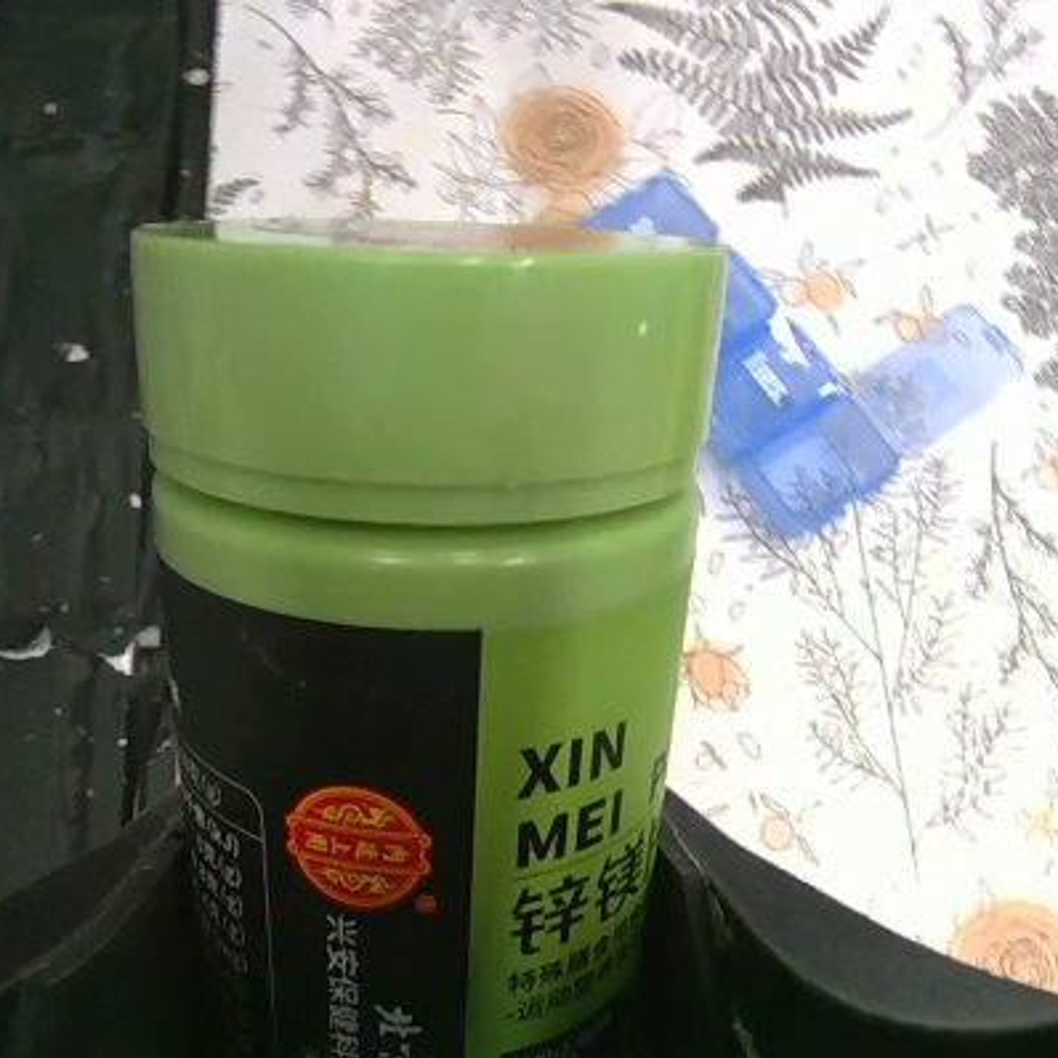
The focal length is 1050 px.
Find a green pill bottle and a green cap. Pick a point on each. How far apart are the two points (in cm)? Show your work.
Green pill bottle: pixel (429, 431), depth ≈ 7.0 cm
Green cap: pixel (447, 373), depth ≈ 6.9 cm
Difference in the image plane ≈ 0.4 cm
Depth difference = 7.0 - 6.9 = 0.1 cm
Straight-line distance = sqrt(difference in the image plane^2 + depth difference^2) = sqrt(0.4^2 + 0.1^2) = 0.4 cm
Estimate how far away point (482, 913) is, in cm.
8.9
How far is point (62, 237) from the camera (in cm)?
32.7
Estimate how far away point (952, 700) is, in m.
0.302
